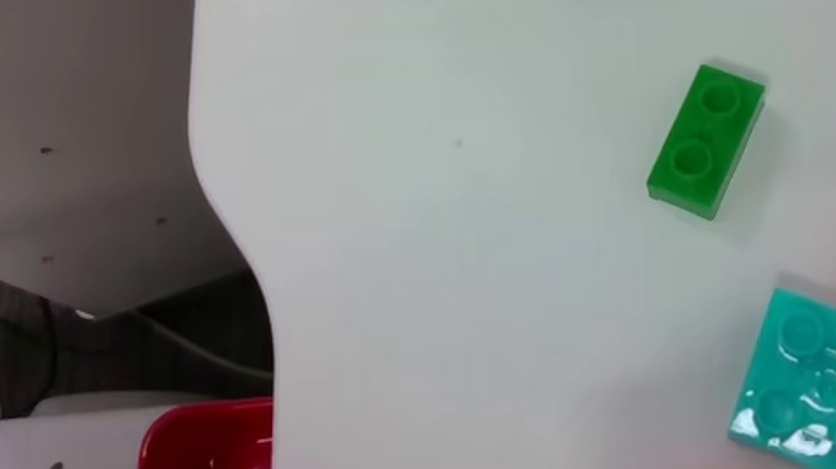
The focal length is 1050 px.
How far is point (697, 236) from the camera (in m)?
0.234
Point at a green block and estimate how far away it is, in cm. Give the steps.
Pixel: (702, 140)
Opposite edges: (677, 205), (735, 74)
Size in pixels = sqrt((735 - 677)^2 + (205 - 74)^2) = 143 px
Real size: about 3.3 cm
Depth = focal length * real size / size in pixels = 1050 * 3.3 / 143 = 24.2 cm
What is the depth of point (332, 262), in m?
0.245
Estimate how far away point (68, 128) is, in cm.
68.9
